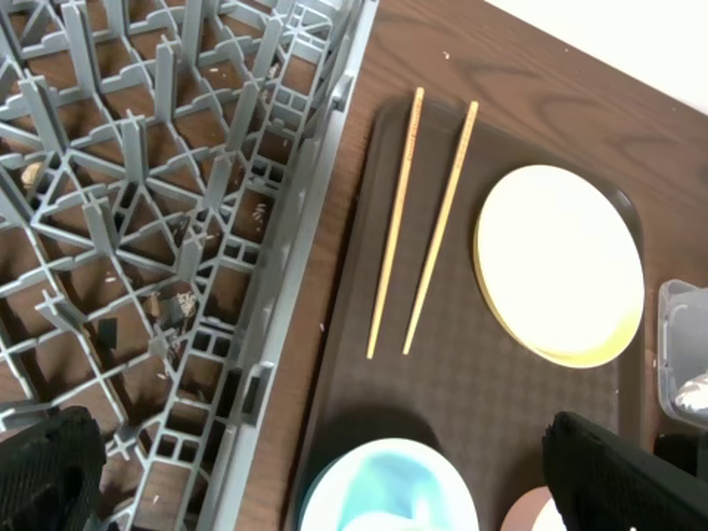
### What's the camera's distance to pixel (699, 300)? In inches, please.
18.4 inches.

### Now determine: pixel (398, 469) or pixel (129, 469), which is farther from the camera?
Pixel (398, 469).

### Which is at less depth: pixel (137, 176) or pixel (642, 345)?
Pixel (137, 176).

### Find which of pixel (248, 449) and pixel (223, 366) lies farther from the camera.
Pixel (223, 366).

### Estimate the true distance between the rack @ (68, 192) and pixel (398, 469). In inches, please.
11.3 inches.

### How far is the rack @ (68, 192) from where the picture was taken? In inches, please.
11.9 inches.

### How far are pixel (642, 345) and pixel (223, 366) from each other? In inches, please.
15.5 inches.

